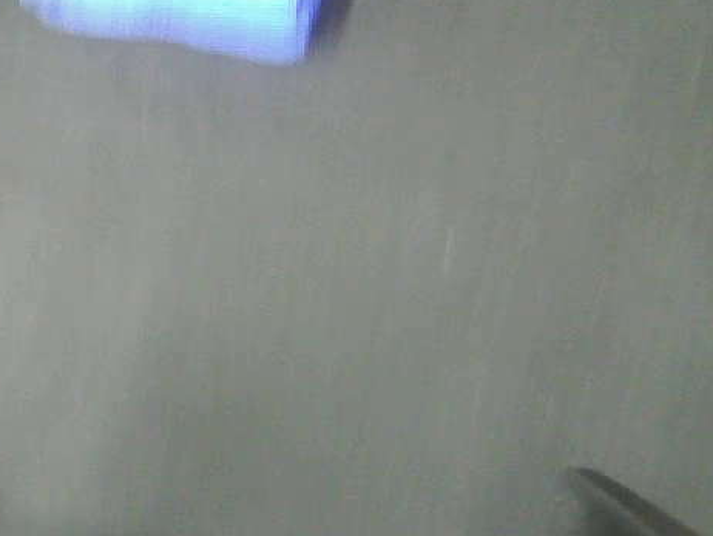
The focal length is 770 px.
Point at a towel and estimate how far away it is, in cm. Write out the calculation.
Position in the image: (172, 13)
Opposite edges: (43, 23), (338, 23)
Apparent span = 338 - 43 = 295 px
True span: about 18.3 cm
Distance = focal length * true span / apparent span = 770 * 18.3 / 295 = 47.8 cm
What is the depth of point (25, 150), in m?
0.471
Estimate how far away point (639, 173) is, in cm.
38.7
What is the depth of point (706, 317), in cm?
37.1
